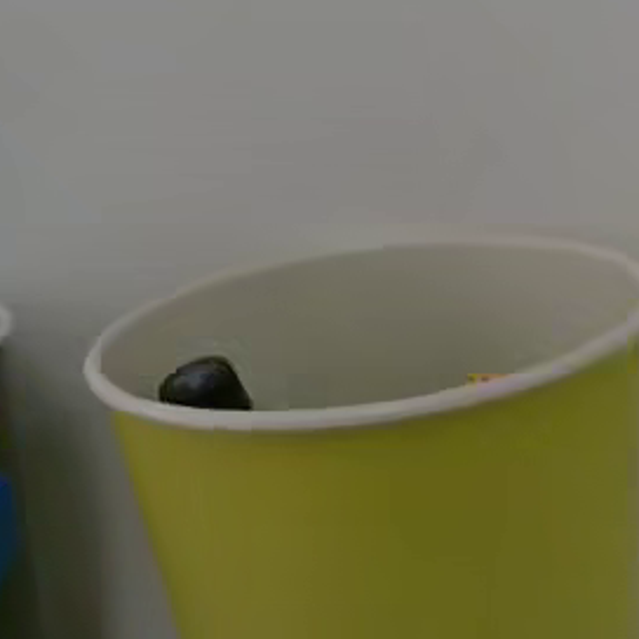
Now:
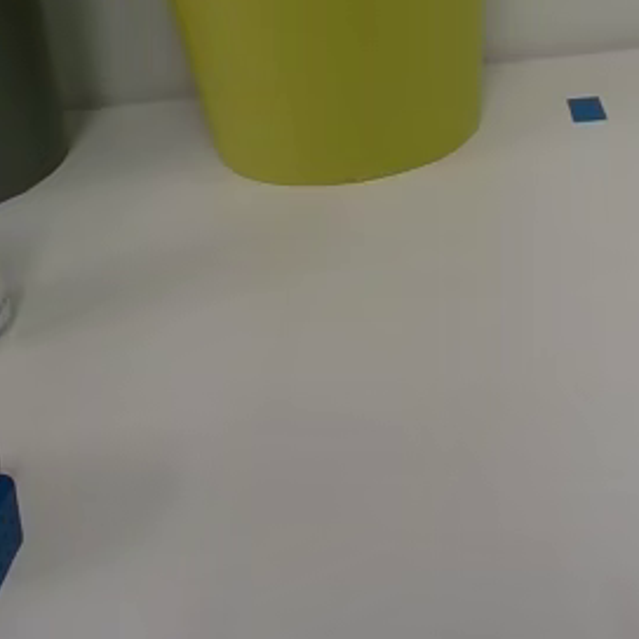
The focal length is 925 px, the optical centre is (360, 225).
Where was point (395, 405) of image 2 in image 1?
out of view
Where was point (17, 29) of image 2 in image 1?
out of view
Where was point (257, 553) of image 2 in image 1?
out of view
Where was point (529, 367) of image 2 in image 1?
out of view
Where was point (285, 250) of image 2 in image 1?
out of view
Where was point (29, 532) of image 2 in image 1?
out of view
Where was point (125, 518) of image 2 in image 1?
out of view
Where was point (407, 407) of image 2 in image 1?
out of view
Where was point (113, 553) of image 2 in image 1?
out of view
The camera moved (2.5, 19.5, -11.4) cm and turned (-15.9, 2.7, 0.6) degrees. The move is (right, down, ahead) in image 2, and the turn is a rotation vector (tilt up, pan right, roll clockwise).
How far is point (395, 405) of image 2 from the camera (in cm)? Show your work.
Same point in image 1: out of view, so can't triangulate
Estimated depth ≈ 31.9 cm
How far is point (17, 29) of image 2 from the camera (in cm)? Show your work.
Same point in image 1: out of view, so can't triangulate
Estimated depth ≈ 51.7 cm
